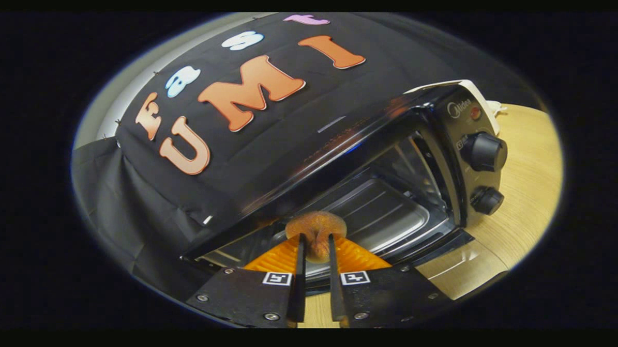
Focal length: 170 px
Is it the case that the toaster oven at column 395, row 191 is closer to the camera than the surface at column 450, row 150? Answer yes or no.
no
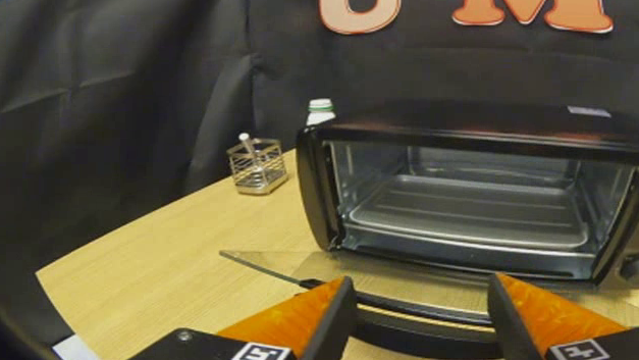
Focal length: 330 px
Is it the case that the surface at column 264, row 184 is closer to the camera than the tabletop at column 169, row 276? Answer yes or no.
no
